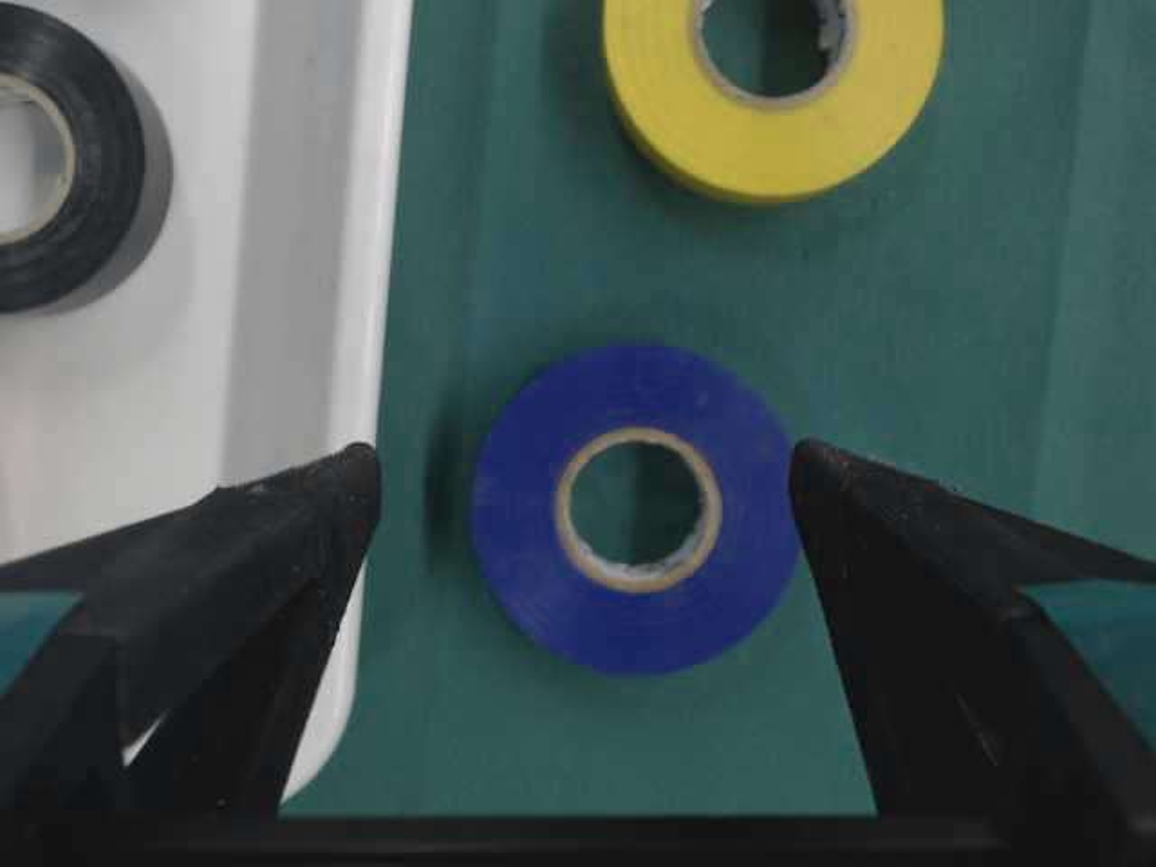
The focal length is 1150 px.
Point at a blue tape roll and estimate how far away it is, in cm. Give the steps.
Position in the image: (611, 631)
Opposite edges: (615, 347), (650, 672)
Apparent size = √((650 − 615)² + (672 − 347)²) = 327 px
Physical size ≈ 7.3 cm
Depth = focal length × physical size / apparent size = 1150 × 7.3 / 327 = 25.7 cm
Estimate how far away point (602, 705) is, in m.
0.28
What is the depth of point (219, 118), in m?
0.27
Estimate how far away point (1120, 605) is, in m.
0.10
